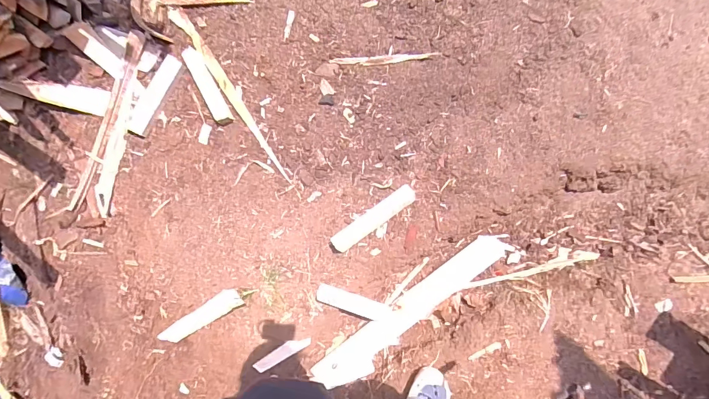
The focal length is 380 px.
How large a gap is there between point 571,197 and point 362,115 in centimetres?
76.7

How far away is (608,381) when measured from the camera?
1113 millimetres

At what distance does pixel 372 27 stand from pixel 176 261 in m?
1.035

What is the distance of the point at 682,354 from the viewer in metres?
1.136

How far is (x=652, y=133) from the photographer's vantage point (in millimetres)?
1243

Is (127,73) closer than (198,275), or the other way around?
(198,275)

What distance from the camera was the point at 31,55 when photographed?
149.9 centimetres

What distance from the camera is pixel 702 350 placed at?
1.129 m

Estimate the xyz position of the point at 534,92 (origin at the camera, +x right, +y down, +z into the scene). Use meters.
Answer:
(0.582, -0.346, 1.226)

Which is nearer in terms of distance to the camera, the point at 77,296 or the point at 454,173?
the point at 454,173

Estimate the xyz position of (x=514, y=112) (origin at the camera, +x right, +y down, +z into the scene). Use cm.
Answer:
(51.7, -28.1, 121.9)

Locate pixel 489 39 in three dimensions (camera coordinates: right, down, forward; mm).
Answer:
(453, -536, 1273)

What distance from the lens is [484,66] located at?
1.258 meters

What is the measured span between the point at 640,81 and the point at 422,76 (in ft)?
2.394

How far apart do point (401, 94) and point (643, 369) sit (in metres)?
1.122

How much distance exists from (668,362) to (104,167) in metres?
1.935

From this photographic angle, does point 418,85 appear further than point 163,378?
No

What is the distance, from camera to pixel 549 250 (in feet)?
4.284

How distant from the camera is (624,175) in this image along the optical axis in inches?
49.37

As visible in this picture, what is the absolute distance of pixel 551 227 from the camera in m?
1.327

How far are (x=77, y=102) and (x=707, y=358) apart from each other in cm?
231.6
